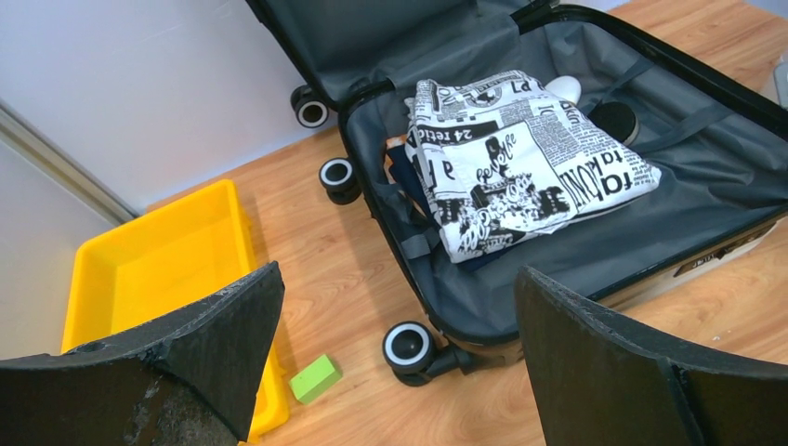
**Do you need to move left to be aligned with the newspaper-print garment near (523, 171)?**
No.

**Left or right of the gripper: the small green block?**
left

**What's the distance to the newspaper-print garment from the camera position? In meters, please.**
0.447

**Am I, at my fingertips, closer than 0.2 meters to the wheel near (409, 341)?**
No.

**how much further does the gripper need to advance to be level with the small green block
In meters, please.**
0.067

